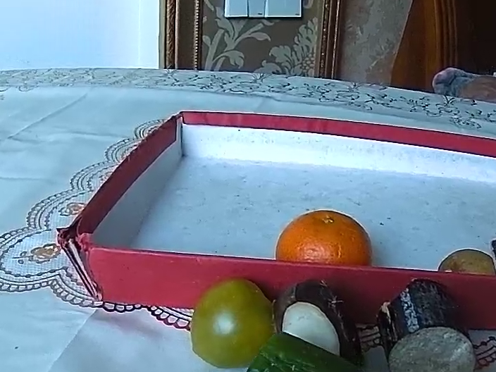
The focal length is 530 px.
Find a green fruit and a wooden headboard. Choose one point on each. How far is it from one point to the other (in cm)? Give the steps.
Green fruit: at (234, 322), depth: about 19.0 cm
Wooden headboard: at (492, 7), depth: about 127.7 cm
Offset in the image plane: about 92.3 cm
Depth offset = 127.7 - 19.0 = 108.7 cm
Distance = sqrt(offset in the image plane^2 + depth offset^2) = sqrt(92.3^2 + 108.7^2) = 142.6 cm
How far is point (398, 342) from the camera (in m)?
0.190
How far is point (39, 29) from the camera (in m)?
0.781
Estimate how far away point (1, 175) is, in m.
0.344
